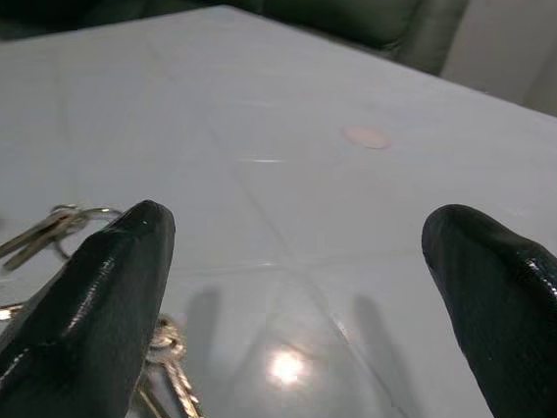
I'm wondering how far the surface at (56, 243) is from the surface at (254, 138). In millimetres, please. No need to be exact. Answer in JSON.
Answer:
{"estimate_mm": 195}
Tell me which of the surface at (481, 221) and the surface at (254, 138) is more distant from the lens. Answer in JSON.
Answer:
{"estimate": "surface at (254, 138)"}
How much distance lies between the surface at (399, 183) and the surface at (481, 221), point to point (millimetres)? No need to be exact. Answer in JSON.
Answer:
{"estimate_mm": 268}
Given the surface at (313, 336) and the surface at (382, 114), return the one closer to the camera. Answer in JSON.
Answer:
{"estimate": "surface at (313, 336)"}
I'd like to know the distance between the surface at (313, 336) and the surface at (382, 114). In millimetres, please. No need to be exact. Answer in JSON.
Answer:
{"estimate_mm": 360}
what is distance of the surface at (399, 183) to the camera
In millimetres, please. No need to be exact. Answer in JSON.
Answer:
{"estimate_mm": 348}
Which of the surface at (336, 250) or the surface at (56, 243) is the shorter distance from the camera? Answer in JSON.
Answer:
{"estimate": "surface at (56, 243)"}
